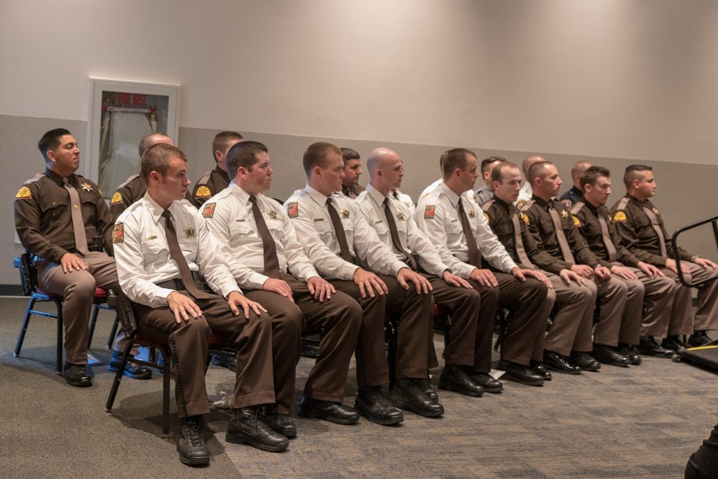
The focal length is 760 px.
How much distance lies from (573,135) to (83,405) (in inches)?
229

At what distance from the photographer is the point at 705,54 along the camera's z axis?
8.28 m

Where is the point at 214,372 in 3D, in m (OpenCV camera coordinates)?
(-0.86, 0.79, 4.50)

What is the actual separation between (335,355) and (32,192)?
2.05 meters

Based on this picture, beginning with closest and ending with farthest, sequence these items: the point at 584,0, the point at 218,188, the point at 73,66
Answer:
the point at 218,188
the point at 73,66
the point at 584,0

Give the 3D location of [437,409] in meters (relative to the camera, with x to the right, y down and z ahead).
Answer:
(0.41, 0.87, 3.88)

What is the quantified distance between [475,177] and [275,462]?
7.92ft

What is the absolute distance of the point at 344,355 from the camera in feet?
12.2

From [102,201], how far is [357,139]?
9.70 feet

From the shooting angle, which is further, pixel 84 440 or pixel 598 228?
pixel 598 228

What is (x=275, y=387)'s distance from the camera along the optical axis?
11.5 feet

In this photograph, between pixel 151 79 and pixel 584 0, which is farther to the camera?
pixel 584 0

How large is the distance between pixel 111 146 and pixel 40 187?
202cm

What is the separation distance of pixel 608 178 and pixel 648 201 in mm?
590

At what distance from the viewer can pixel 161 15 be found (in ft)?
20.9

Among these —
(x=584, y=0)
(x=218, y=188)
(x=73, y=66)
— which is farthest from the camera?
(x=584, y=0)

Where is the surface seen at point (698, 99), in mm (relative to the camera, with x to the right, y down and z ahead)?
(3735, -1542, 8305)

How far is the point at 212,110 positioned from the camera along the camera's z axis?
6582 millimetres

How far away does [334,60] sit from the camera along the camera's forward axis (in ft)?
22.8

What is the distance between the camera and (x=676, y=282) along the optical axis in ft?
19.0

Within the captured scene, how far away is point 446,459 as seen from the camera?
10.8 ft

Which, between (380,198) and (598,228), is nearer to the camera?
(380,198)

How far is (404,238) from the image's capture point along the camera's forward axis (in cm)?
463
